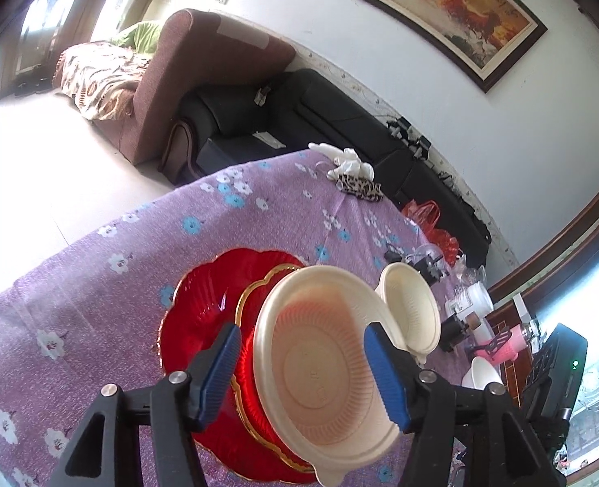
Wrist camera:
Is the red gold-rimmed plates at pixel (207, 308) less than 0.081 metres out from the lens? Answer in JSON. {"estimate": false}
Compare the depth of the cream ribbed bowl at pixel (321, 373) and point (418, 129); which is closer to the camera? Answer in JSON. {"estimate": "cream ribbed bowl at pixel (321, 373)"}
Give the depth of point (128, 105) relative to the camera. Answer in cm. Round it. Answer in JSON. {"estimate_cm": 93}
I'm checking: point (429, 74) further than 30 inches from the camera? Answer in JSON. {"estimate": true}
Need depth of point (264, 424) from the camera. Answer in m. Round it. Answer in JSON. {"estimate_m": 0.11}
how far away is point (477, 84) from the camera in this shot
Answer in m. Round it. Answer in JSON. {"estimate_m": 1.07}
